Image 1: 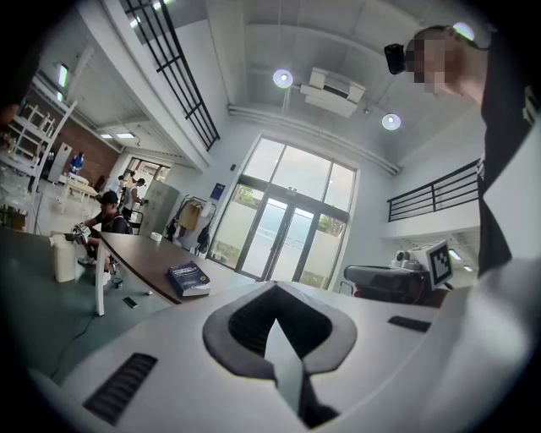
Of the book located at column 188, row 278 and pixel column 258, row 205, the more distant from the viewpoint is pixel column 258, row 205.
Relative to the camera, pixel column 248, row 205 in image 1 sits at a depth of 11.9ft.
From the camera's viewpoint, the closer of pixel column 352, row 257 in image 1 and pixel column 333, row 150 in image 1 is pixel column 352, row 257 in image 1.
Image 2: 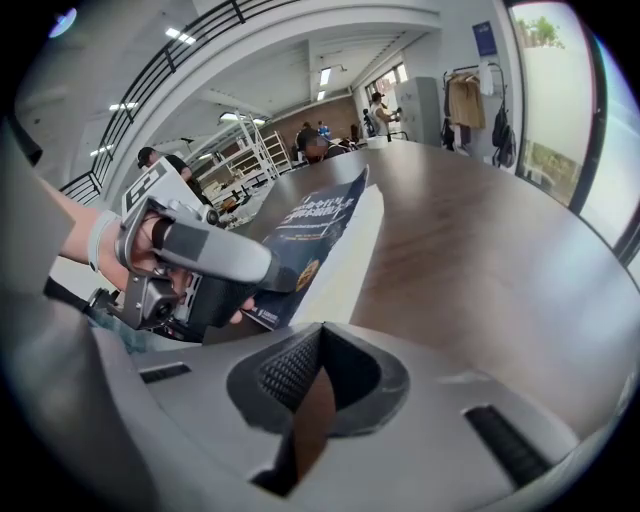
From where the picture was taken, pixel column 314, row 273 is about 0.6ft away.
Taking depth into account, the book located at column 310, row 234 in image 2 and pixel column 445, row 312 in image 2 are 0.7ft apart.
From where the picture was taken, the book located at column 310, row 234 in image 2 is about 0.7ft away.
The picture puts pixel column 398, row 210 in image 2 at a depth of 0.9ft.
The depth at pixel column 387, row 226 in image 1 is 10.2ft.
